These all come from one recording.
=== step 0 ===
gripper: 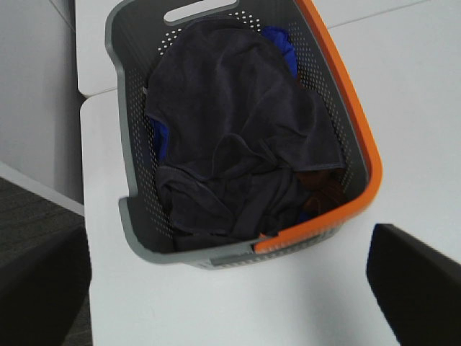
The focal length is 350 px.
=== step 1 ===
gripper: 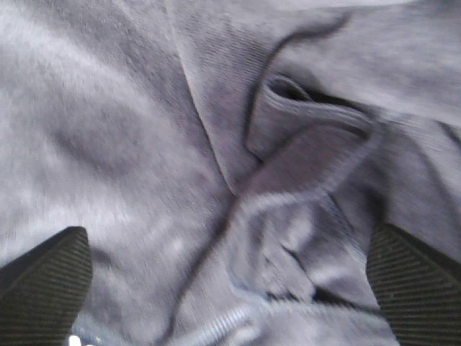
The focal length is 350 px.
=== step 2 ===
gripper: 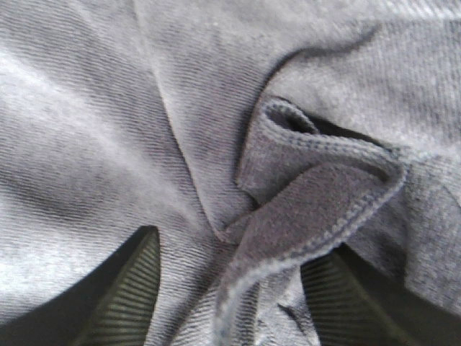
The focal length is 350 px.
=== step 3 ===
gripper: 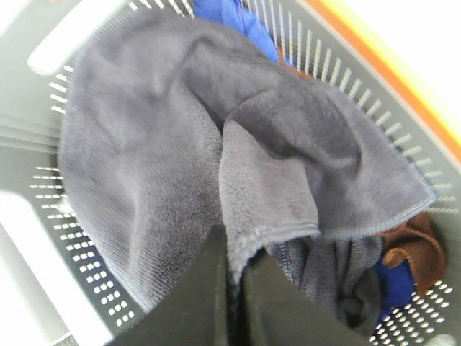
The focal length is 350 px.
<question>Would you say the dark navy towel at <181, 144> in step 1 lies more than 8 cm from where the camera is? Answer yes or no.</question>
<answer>Yes.</answer>
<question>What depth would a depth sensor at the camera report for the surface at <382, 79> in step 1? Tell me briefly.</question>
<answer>Its depth is about 14.2 cm.</answer>
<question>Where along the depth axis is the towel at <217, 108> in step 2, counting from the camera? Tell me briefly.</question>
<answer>Roughly 14.7 cm from the viewpoint.</answer>
